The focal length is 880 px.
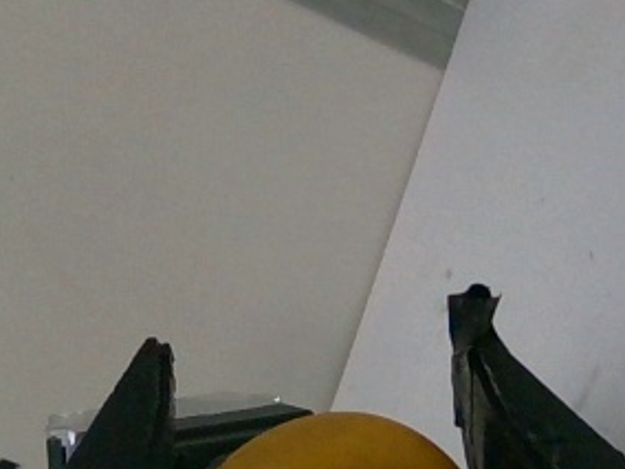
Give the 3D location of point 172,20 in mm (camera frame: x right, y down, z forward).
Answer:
(-134, -205, 819)

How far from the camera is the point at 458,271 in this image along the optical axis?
721mm

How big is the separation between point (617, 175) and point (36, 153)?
1.618 ft

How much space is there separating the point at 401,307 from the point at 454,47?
0.287 m

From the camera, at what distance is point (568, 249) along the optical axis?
0.587 metres

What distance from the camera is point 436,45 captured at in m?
0.905

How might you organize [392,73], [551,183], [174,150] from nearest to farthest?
[551,183]
[174,150]
[392,73]

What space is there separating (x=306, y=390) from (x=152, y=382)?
2.581ft

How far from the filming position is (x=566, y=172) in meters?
0.621

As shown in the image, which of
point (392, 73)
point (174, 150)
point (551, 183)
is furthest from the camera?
point (392, 73)

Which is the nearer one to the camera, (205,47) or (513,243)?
(513,243)

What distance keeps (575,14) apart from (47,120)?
46.0 cm

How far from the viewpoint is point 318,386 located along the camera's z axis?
86.7cm

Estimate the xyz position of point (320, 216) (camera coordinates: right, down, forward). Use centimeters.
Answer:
(0.6, -1.8, 86.8)

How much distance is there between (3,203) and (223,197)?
0.675 ft

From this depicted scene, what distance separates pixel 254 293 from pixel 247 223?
0.222ft

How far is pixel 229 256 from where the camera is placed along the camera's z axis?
84.1cm

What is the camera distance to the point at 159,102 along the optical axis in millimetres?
817

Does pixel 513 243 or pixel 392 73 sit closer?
pixel 513 243

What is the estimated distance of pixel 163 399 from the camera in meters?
0.087

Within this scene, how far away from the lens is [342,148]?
875mm

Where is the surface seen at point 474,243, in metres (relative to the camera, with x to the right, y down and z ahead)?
(0.126, 0.006, 0.714)

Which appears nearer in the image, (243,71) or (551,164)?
(551,164)
